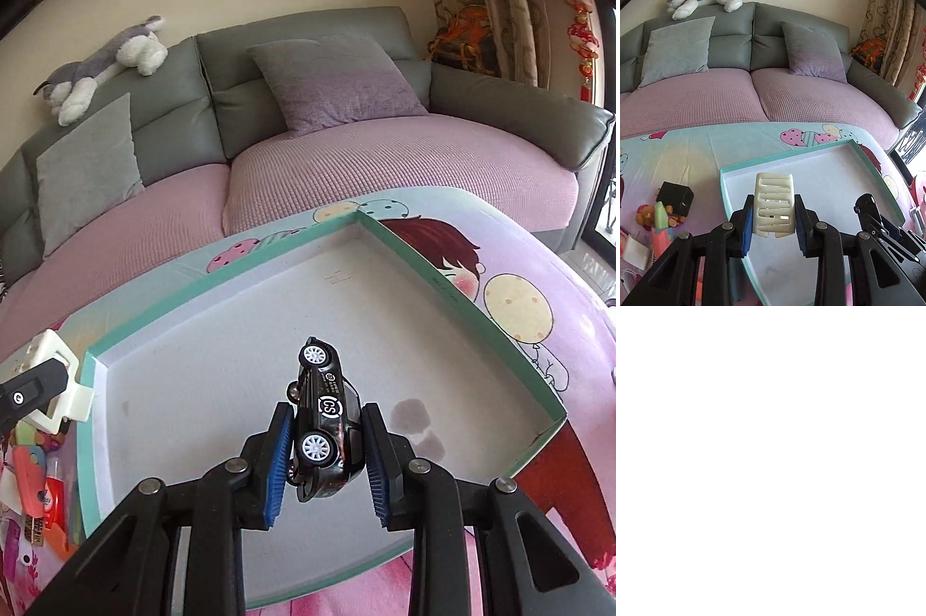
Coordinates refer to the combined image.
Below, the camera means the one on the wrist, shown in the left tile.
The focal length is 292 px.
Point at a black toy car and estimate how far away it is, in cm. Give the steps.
Position in the image: (324, 422)
Endpoints: (295, 419), (361, 419)
Apparent size = 361 - 295 = 66 px
Physical size: about 2.5 cm
Depth = focal length * physical size / apparent size = 292 * 2.5 / 66 = 11.1 cm
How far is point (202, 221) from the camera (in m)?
0.43
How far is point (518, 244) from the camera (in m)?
0.23
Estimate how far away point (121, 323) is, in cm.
26.6
